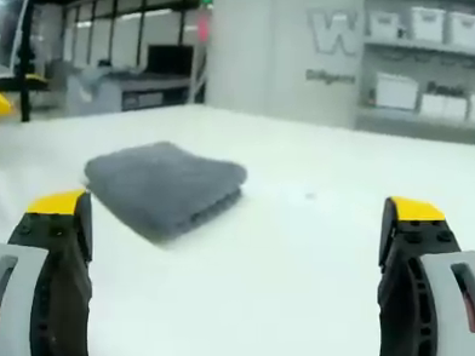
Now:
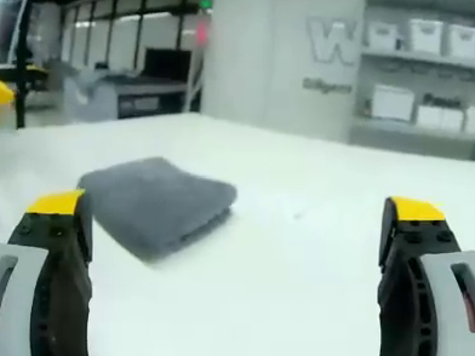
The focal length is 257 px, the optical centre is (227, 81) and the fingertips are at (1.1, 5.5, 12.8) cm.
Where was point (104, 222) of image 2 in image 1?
[112, 206]
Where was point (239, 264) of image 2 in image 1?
[249, 247]
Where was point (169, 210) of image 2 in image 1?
[177, 192]
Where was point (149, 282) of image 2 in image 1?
[158, 266]
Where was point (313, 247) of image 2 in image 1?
[321, 231]
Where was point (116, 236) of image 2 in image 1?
[125, 219]
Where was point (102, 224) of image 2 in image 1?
[109, 208]
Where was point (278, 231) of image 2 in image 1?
[287, 215]
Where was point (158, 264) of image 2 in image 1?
[168, 245]
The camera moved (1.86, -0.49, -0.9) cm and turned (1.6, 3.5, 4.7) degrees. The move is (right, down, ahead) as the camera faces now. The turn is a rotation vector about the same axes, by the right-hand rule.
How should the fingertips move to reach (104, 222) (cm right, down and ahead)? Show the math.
In image 1: (112, 206)
Lens distortion: too large to triangulate
Depth ≈ 24.5 cm
Right of the camera ≈ -14.5 cm
Down from the camera ≈ 16.7 cm
Offset = (right, down, depth) - fingertips = (-14.5, 16.7, 24.5) - (1.1, 5.5, 12.8) = (-15.6, 11.2, 11.7) cm
Would closing now pinch that exact spot? no
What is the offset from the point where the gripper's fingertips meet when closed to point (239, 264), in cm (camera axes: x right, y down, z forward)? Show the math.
In image 1: (249, 247)
Lens distortion: too large to triangulate
Depth ≈ 22.0 cm
Right of the camera ≈ 1.2 cm
Down from the camera ≈ 19.3 cm
Offset = (right, down, depth) - fingertips = (1.2, 19.3, 22.0) - (1.1, 5.5, 12.8) = (0.1, 13.8, 9.2) cm
Would closing now pinch that exact spot? no
